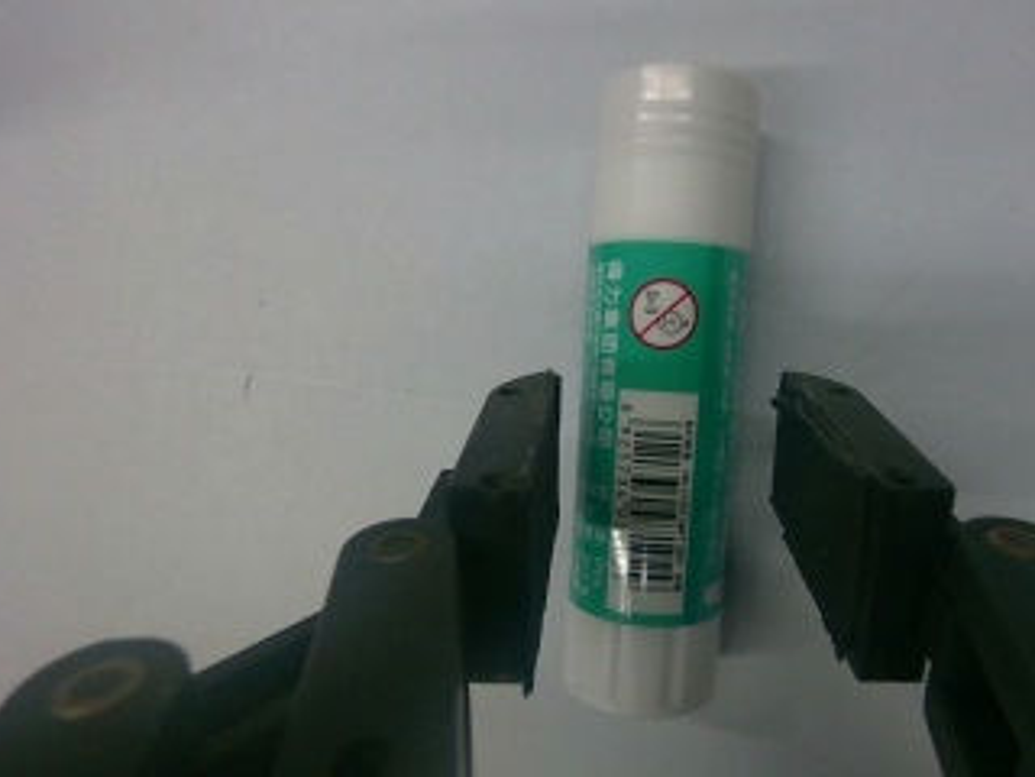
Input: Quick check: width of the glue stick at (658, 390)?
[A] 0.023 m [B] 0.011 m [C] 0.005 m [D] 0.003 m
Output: [A]
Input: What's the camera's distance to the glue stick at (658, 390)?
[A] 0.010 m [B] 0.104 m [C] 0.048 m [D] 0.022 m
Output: [B]
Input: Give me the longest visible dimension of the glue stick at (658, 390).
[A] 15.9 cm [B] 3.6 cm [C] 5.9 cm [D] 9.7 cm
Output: [D]
